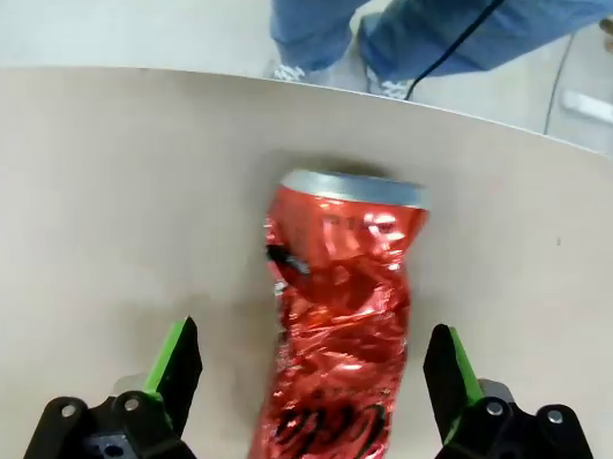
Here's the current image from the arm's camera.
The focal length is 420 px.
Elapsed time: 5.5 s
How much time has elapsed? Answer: 5.5 s
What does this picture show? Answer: It shows a robot gripper positioned over a crushed red can on a light tabletop, with a person in jeans nearby.
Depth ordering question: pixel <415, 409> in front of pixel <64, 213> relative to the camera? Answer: No
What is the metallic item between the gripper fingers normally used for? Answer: It is normally used to hold a drink.
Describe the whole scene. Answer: A crumpled, shiny red can with a silver rim lies on a pale, curved-edged surface. Two black gripper fingers with green strips reach in from the bottom corners, one on each side of it. Beyond the edge of the surface, someone's legs in blue jeans and their shoes can be seen, along with a dark cable.
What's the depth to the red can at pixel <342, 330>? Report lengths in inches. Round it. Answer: 5
